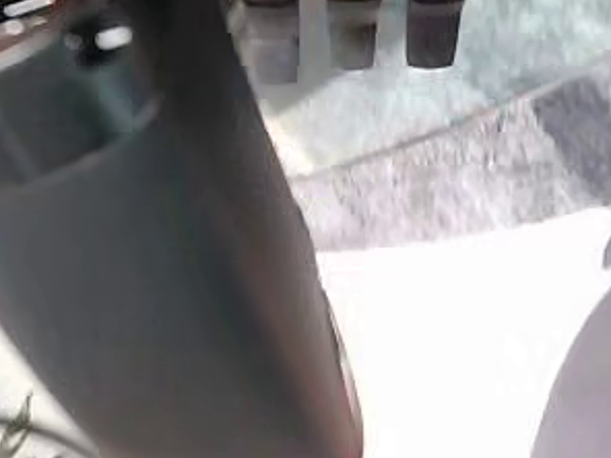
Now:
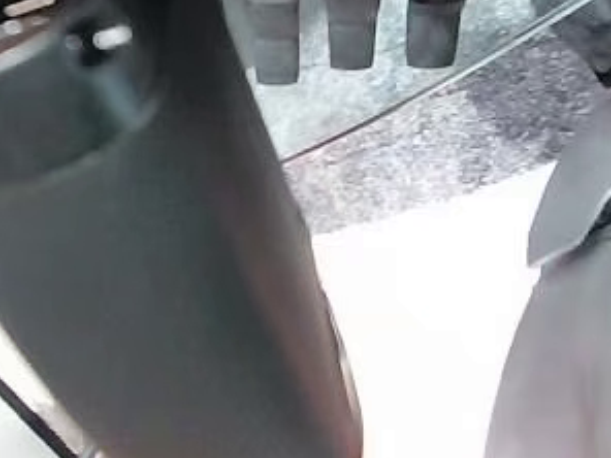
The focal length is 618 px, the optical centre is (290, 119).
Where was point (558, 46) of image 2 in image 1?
out of view
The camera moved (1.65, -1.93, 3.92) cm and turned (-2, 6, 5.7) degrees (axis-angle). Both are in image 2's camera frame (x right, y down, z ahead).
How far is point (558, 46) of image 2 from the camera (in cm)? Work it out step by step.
Same point in image 1: out of view, so can't triangulate
Depth by eye ≈ 68.1 cm
